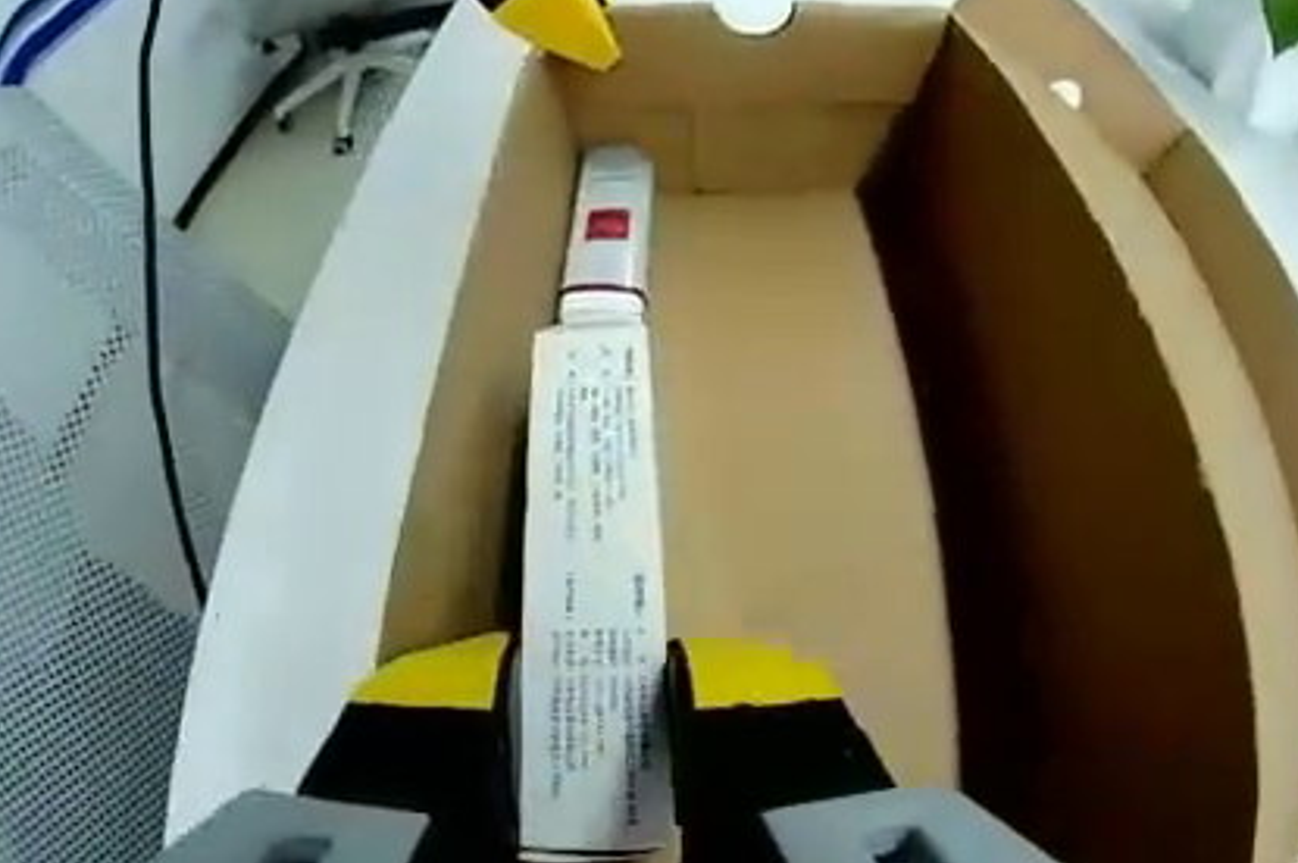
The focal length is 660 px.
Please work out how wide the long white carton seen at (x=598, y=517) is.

My estimate is 2.6 cm.

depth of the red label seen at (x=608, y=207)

Somewhere near 23.1 cm.

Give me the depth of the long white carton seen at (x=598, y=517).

The camera is 12.7 cm from the long white carton seen at (x=598, y=517).

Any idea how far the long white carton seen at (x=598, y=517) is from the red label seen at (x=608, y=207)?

Around 13.3 cm.

